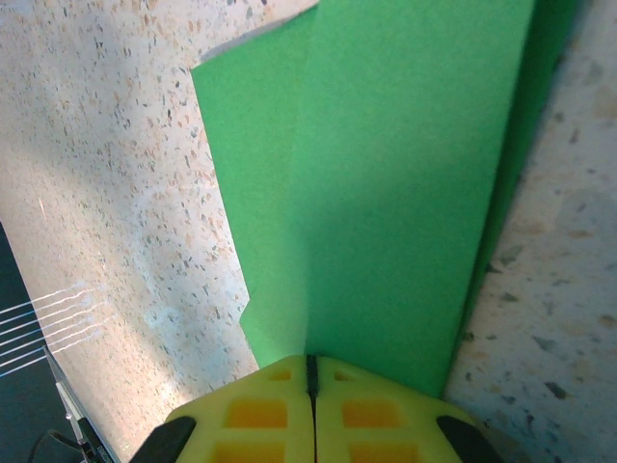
Give me the range from the camera to the spot at (55, 276).
a: 69 cm
b: 138 cm
c: 34 cm
c
How do the spot at (468, 345) and the spot at (213, 181) compare, which is closer to the camera?
a: the spot at (213, 181)
b: the spot at (468, 345)
b
Which one is more in the foreground, the spot at (254, 21) or the spot at (52, 253)?
a: the spot at (254, 21)
b: the spot at (52, 253)
a
What's the camera depth reading for the spot at (342, 393)?
a: 7 cm
b: 2 cm
c: 4 cm
a
